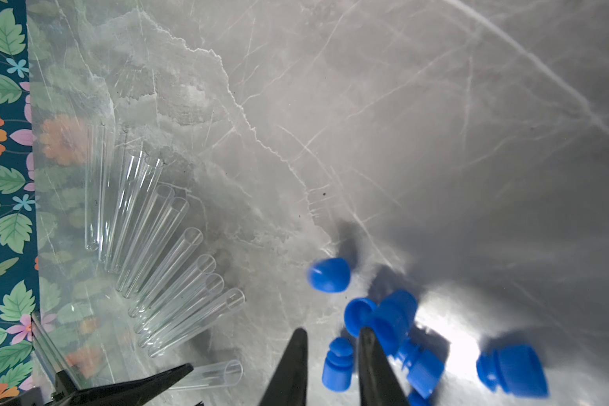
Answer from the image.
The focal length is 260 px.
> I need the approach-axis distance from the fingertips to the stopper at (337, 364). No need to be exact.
Approximately 0.02 meters
